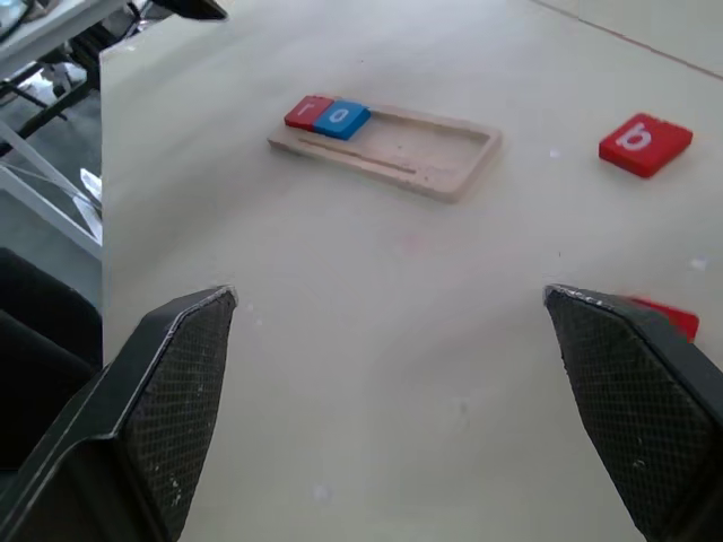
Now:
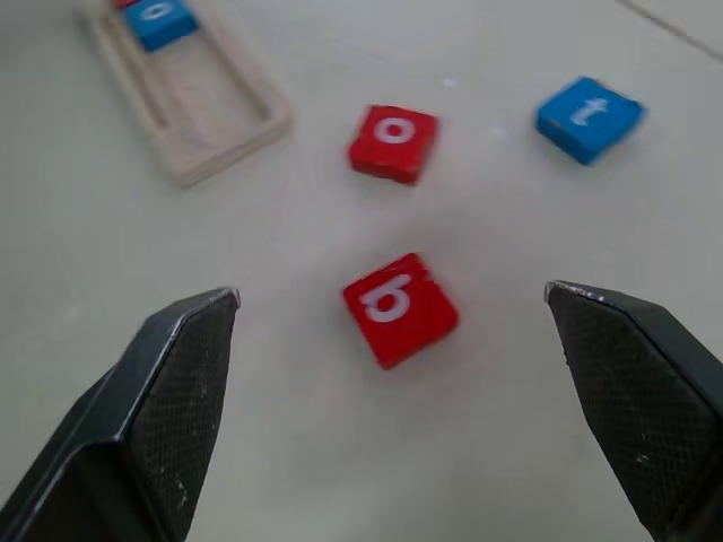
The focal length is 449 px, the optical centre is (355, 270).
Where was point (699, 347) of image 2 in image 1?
on the gripper
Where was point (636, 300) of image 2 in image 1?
on the gripper
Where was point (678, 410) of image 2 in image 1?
on the gripper
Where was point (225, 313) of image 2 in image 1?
on the gripper
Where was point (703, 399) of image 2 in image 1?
on the gripper
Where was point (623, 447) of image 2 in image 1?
on the gripper
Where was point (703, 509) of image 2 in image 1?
on the gripper
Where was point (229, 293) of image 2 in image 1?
on the gripper
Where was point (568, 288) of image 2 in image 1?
on the gripper
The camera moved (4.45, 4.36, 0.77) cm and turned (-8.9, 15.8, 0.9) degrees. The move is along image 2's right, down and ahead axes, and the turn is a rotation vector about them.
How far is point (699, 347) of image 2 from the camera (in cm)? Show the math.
In image 1: it moves with the camera, so can't triangulate
Estimated depth ≈ 6.6 cm
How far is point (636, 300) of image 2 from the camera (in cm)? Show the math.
In image 1: it moves with the camera, so can't triangulate
Estimated depth ≈ 7.8 cm
